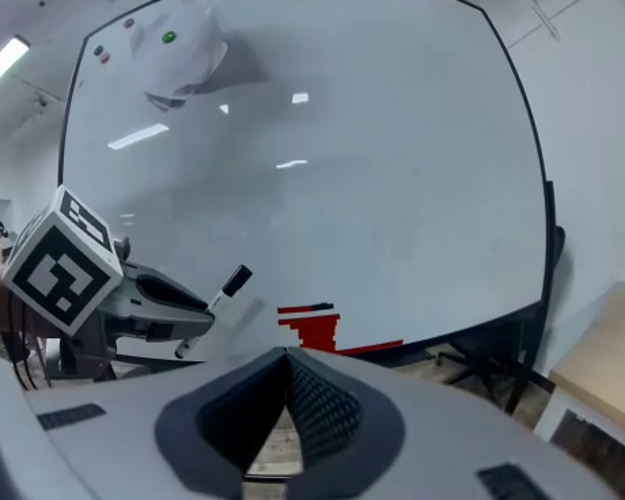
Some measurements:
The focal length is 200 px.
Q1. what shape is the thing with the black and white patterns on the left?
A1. a cube

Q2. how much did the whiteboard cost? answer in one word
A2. unknown

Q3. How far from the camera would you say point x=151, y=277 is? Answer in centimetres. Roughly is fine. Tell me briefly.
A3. 18 centimetres from the camera.

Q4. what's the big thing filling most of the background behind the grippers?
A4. it's a whiteboard with a dark frame.

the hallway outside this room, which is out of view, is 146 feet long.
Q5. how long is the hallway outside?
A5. the hallway is 146 feet long.

